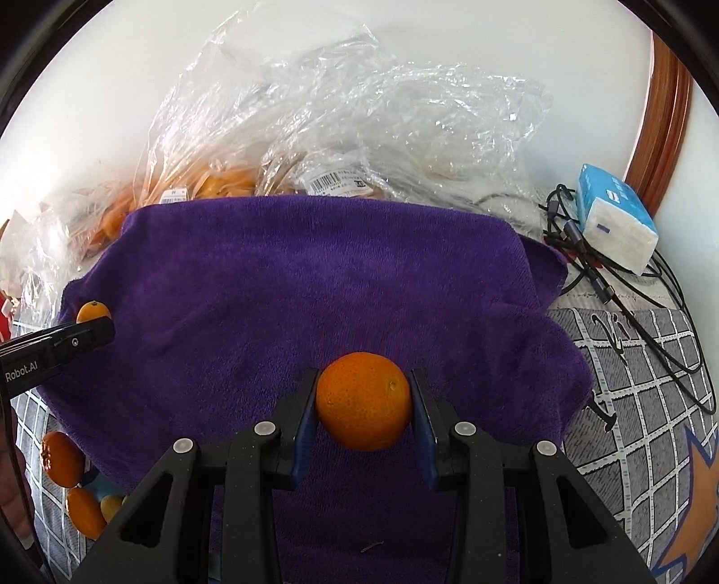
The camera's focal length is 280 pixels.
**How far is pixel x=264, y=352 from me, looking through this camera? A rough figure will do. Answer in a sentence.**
The depth of pixel x=264, y=352 is 15 centimetres.

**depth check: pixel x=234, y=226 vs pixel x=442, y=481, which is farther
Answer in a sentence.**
Of pixel x=234, y=226 and pixel x=442, y=481, the one with the larger depth is pixel x=234, y=226.

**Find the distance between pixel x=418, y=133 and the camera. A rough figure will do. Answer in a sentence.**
The distance between the lens and pixel x=418, y=133 is 22 centimetres.

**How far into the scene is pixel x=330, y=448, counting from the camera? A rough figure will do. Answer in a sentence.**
Pixel x=330, y=448 appears at a camera distance of 12 centimetres.

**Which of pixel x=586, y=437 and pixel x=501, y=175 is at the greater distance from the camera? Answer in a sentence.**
When pixel x=586, y=437 and pixel x=501, y=175 are compared by camera distance, the farther is pixel x=501, y=175.

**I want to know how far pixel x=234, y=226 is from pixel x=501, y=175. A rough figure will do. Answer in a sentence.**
The actual distance between pixel x=234, y=226 and pixel x=501, y=175 is close to 25 centimetres.

